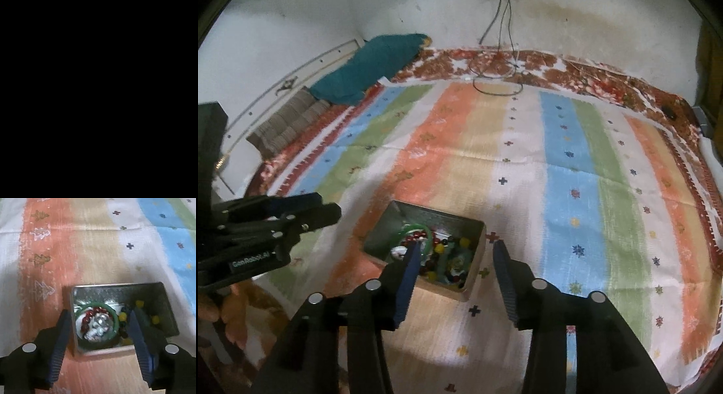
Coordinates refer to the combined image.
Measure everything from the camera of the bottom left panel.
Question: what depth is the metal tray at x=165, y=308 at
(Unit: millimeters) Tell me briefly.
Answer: 267 millimetres, roughly.

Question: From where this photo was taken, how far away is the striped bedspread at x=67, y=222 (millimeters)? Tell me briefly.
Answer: About 381 millimetres.

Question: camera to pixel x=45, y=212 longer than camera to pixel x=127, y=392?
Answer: yes

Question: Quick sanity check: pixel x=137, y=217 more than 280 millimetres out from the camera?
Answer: yes

